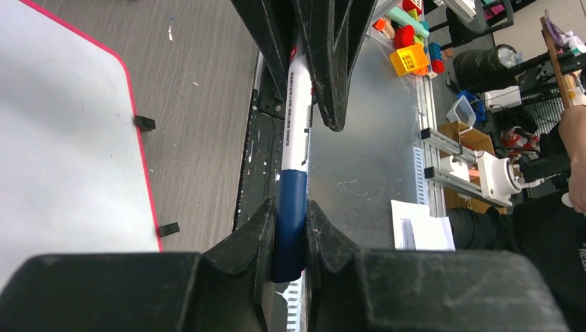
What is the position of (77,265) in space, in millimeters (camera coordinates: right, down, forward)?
(-24, 11, 33)

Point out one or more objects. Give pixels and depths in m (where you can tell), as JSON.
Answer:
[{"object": "yellow basket", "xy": [408, 59], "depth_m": 0.829}, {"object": "blue cap", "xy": [289, 207], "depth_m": 0.113}, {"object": "small clear tub", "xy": [461, 109]}]

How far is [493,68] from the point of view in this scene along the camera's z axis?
9.570 feet

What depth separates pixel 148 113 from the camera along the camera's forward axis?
422 mm

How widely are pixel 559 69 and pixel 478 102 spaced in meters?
0.97

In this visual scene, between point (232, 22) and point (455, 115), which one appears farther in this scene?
point (455, 115)

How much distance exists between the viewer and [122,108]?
0.35m

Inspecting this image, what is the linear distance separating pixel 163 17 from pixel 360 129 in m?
0.44

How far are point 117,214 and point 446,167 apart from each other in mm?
824

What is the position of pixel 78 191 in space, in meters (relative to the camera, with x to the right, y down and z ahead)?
(-0.189, 0.021, 0.261)

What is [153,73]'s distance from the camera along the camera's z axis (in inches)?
17.32

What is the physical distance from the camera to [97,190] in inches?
11.13

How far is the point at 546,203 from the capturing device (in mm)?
902

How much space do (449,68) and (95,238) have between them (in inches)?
140.65

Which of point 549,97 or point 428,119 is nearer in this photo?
point 428,119

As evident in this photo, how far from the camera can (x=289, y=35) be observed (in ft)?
0.42

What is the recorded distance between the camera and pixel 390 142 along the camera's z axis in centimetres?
73.5

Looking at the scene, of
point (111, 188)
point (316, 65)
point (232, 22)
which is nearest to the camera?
point (316, 65)
